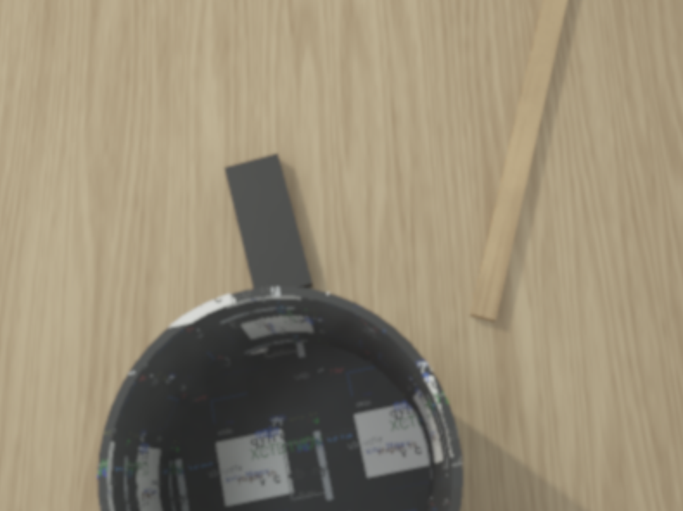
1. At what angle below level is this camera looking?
75 deg
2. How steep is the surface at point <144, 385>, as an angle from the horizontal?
90 deg
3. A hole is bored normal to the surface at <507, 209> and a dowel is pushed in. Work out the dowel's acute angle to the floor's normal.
1 deg
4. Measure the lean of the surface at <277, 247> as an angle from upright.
90 deg
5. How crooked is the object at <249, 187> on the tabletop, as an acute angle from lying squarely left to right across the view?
75 deg
